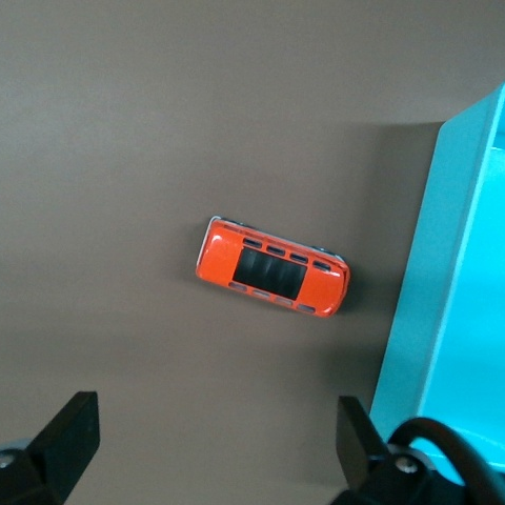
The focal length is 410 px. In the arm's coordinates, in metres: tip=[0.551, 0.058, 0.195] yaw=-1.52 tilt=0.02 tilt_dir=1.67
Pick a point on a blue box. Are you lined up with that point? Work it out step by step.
Blue box: at (484, 351)
Spot straight below the gripper: (238, 295)
Gap right in the picture: about 0.220 m
Gap up in the picture: about -0.054 m
Picture right, in the arm's axes = (cos(yaw), sin(yaw)) = (cos(-1.52), sin(-1.52)) = (0.051, -0.999)
Picture up, in the arm's axes = (-sin(yaw), cos(yaw)) = (0.999, 0.051)
Move = gap right * picture right + gap up * picture up = 0.220 * (0.051, -0.999) + (-0.054) * (0.999, 0.051) = (-0.043, -0.223) m
New position = tip + move = (0.551, 0.058) + (-0.043, -0.223) = (0.508, -0.165) m
Distance to move = sqrt((-0.043)^2 + (-0.223)^2) = 0.227 m
Lined up (within 0.02 m)? 0.227 >= 0.02, so no
